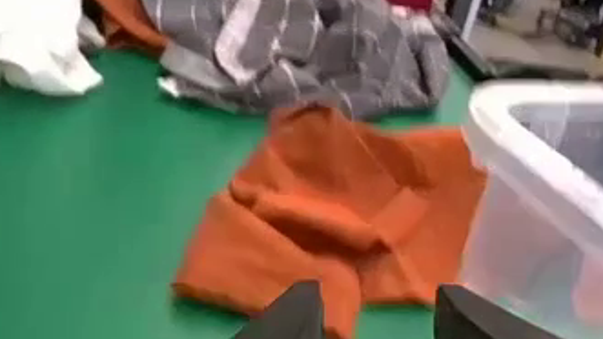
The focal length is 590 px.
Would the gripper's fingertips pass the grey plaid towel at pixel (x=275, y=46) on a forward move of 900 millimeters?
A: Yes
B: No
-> A: Yes
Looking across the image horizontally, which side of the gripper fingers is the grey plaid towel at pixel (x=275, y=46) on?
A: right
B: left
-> B: left
